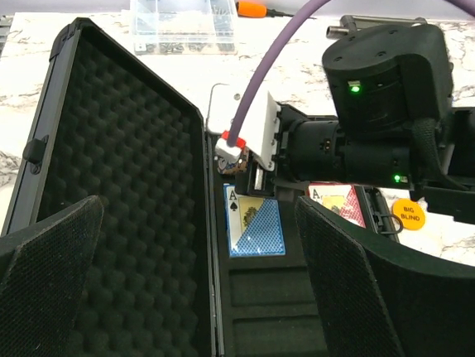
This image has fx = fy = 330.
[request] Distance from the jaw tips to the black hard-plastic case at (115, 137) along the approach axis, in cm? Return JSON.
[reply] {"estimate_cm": 15.8}
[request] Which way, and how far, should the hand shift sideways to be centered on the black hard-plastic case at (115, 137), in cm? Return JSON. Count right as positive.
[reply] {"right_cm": -9.6}
